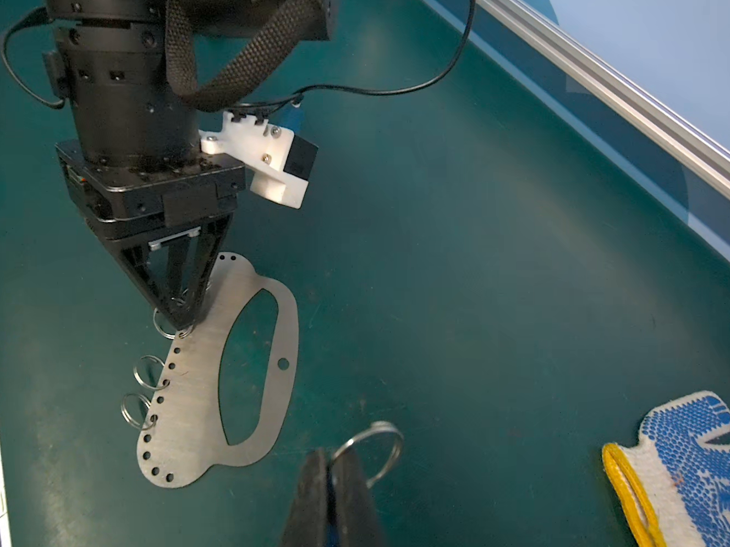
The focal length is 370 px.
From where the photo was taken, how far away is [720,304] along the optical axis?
1.492 ft

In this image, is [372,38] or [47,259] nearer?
[47,259]

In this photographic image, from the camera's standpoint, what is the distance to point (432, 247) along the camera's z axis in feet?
1.188

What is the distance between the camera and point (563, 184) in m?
0.497

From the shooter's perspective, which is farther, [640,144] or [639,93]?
[640,144]

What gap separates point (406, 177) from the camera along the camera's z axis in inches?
16.02

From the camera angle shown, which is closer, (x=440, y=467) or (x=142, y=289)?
(x=142, y=289)

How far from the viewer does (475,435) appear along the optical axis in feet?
0.902

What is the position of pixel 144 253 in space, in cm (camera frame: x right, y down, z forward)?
(-11.4, -1.0, 17.9)

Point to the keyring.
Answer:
[153,422]

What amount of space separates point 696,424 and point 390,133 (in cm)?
37.8

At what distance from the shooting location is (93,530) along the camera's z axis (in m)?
0.178

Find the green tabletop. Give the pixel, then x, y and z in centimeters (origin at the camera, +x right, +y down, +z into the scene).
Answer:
(481, 240), at (11.5, -3.3, 38.9)

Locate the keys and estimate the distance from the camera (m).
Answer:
[373,446], 0.247 m

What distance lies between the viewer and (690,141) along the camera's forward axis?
1.554ft

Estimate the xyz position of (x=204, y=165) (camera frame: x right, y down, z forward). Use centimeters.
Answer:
(-7.6, -4.8, 16.5)

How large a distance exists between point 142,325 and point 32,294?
0.073 m

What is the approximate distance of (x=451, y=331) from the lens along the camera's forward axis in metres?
0.316

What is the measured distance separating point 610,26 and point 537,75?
0.339 ft

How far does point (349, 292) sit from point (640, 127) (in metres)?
0.447
